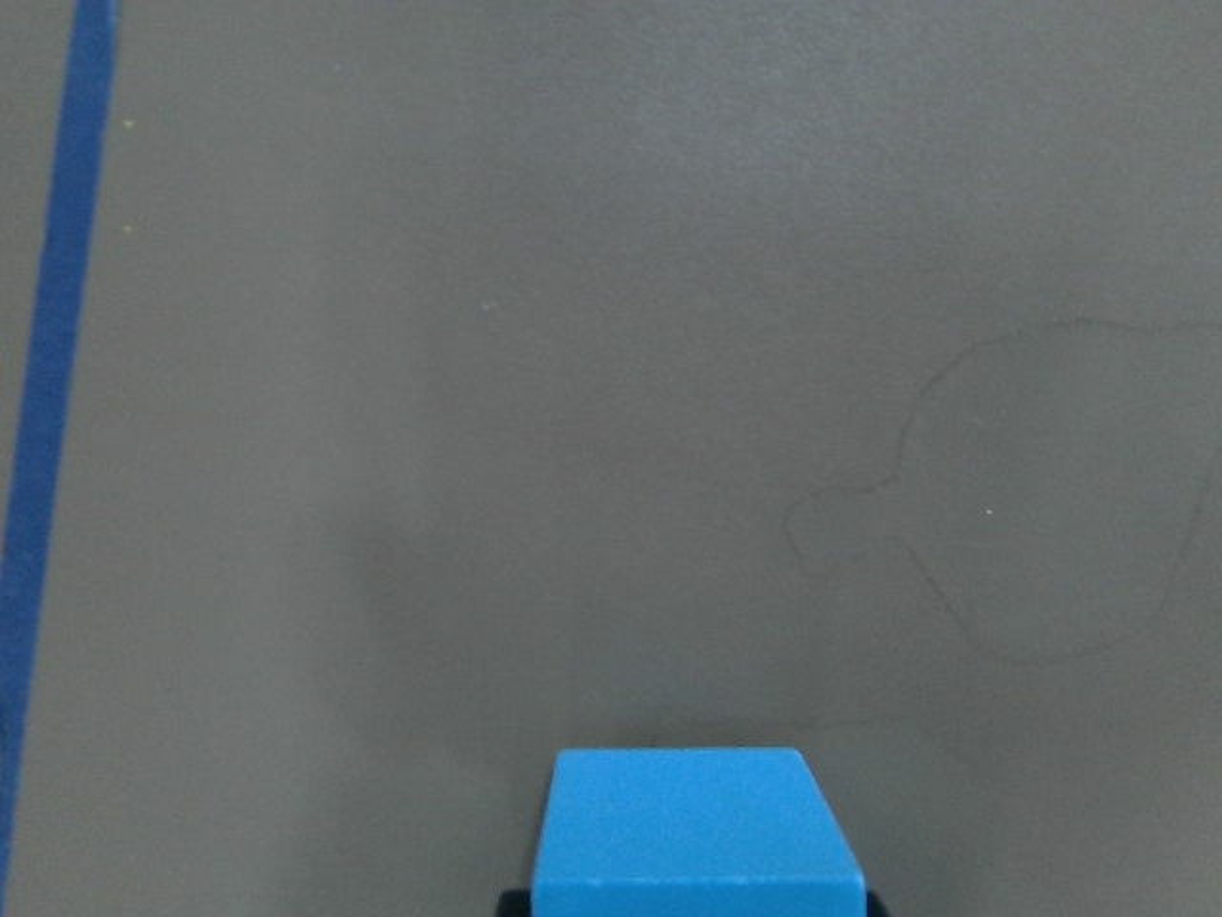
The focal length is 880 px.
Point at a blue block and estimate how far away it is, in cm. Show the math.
Position in the image: (655, 831)
Endpoints: (543, 832), (841, 832)
Size in the image = 841 - 543 = 298 px
Physical size: about 4.7 cm
Distance = focal length * physical size / size in the image = 880 * 4.7 / 298 = 13.9 cm
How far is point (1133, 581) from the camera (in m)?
0.194
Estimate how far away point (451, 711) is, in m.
0.205
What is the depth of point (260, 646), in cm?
20.8
